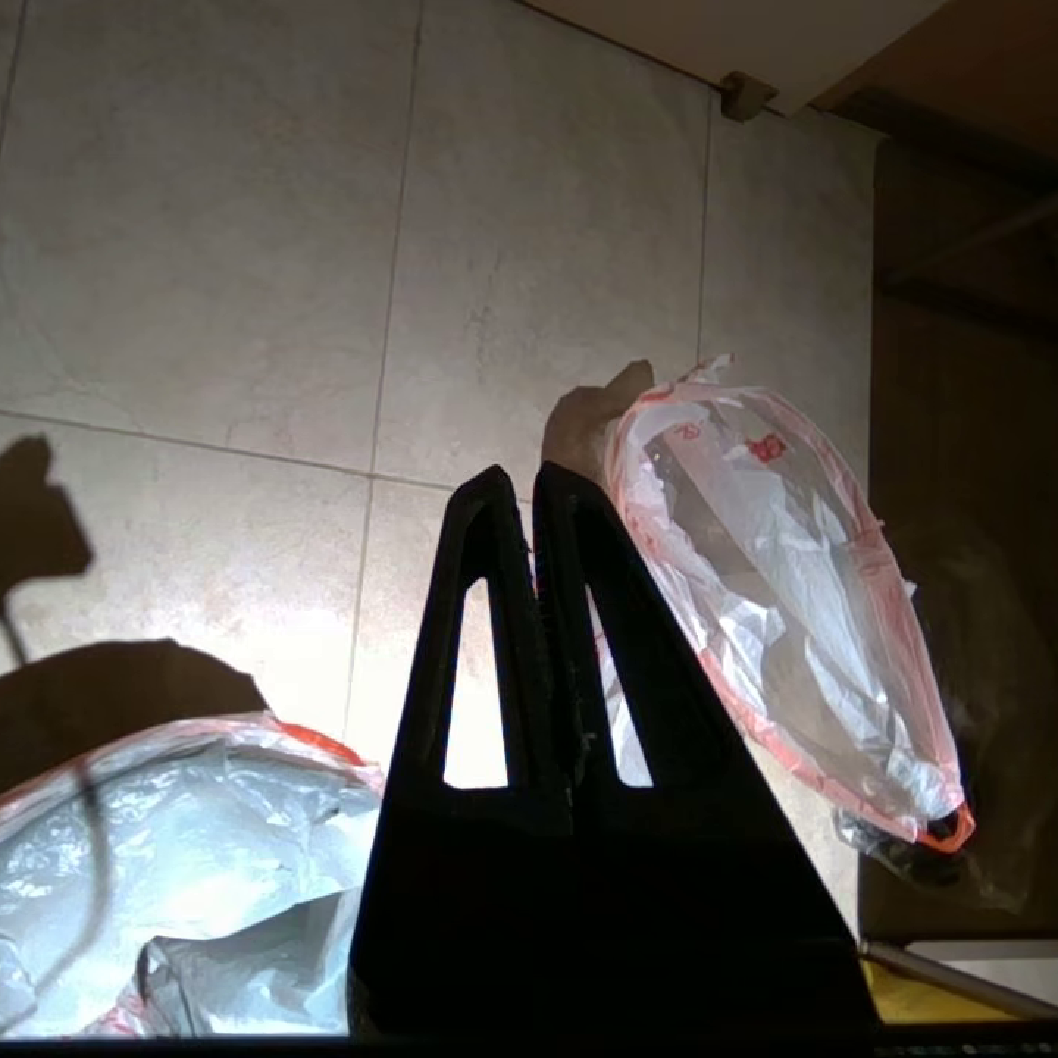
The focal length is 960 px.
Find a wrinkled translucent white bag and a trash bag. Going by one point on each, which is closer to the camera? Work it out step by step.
Wrinkled translucent white bag: at (729, 482), depth ≈ 72.2 cm
Trash bag: at (116, 913), depth ≈ 44.7 cm
Compare the depths: 44.7 < 72.2
Answer: trash bag
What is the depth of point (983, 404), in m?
1.045
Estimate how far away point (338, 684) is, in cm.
74.4
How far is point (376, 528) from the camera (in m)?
0.774
